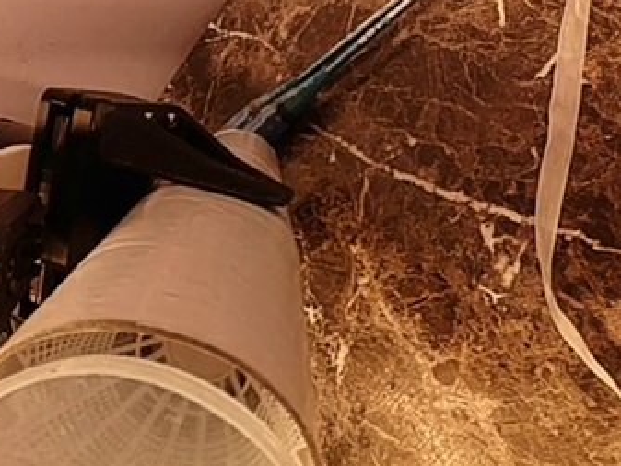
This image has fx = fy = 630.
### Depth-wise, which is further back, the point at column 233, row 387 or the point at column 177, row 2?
point at column 177, row 2

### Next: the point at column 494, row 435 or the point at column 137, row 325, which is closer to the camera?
point at column 137, row 325

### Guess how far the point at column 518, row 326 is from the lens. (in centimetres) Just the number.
32.6

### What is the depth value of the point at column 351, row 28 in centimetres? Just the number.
50.6

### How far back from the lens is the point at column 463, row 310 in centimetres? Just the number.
35.3

